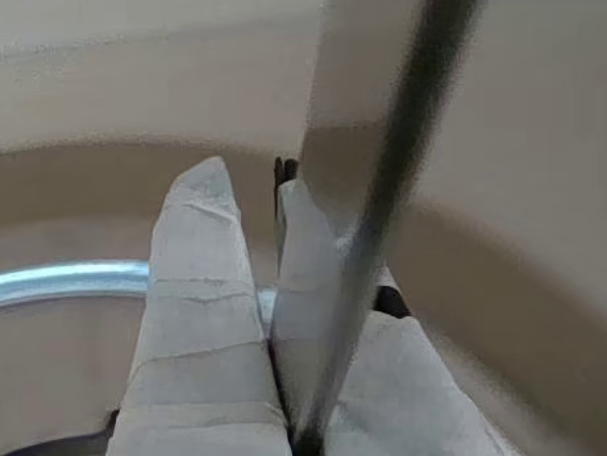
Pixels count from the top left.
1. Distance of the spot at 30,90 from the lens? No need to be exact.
Roughly 24 cm from the viewpoint.
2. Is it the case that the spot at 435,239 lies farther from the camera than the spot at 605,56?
No.
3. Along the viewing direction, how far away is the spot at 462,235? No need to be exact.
About 23 cm from the camera.
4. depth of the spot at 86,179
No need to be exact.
Approximately 22 cm.
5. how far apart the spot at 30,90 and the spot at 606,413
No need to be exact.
The distance is about 18 cm.
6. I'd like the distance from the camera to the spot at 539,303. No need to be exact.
Somewhere near 22 cm.
